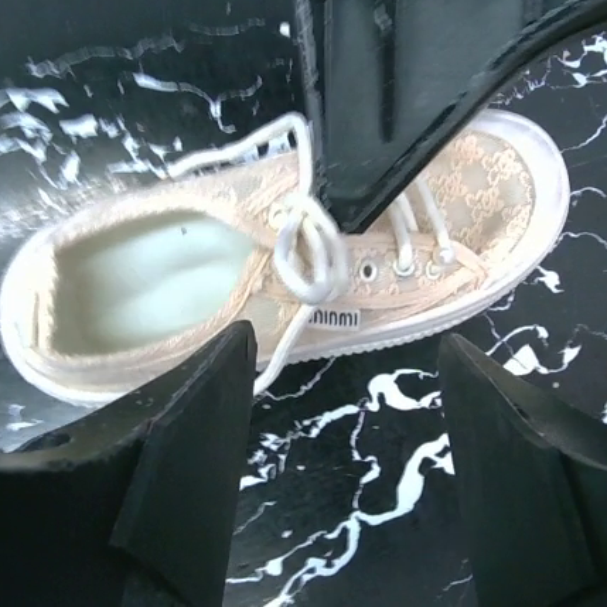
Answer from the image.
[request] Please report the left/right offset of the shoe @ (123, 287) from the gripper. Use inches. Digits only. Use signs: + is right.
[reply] -3.2
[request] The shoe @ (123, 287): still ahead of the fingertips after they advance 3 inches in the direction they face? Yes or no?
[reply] no
